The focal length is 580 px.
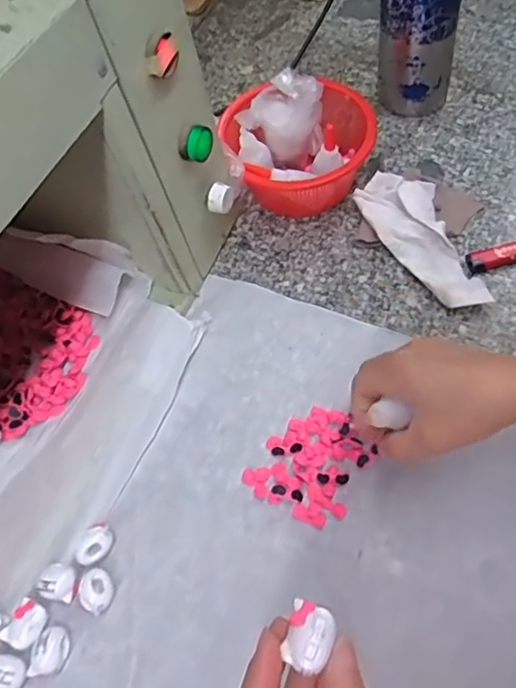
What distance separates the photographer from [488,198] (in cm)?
54.3

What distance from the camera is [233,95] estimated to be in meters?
0.666

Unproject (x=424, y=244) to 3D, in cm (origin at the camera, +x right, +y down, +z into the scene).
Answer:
(15.3, -9.2, 51.3)

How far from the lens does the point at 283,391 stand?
0.484 m

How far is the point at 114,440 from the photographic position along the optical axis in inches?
18.67

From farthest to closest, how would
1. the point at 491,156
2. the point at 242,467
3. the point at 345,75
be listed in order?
the point at 345,75 → the point at 491,156 → the point at 242,467

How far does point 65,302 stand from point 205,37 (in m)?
0.435

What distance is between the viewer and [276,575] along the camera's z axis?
42.5 cm

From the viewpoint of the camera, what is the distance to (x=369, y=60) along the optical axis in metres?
0.654

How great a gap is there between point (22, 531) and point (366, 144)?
424 millimetres

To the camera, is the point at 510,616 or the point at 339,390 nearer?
the point at 510,616

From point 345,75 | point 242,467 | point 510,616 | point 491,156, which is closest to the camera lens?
point 510,616

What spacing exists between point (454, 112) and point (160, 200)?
372 millimetres

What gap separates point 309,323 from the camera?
50.7cm

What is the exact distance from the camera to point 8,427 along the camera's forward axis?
47.6 centimetres

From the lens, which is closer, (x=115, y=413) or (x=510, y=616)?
(x=510, y=616)

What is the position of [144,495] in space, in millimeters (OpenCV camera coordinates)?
(-82, 109, 461)

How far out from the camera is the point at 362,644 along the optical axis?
39.9 cm

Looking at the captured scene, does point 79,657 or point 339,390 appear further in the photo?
point 339,390

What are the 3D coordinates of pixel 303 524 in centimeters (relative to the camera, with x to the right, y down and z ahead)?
(3.4, 12.6, 43.5)

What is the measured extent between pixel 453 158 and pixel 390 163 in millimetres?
65

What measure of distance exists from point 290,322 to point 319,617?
27.3 cm

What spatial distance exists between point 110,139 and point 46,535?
0.280 meters
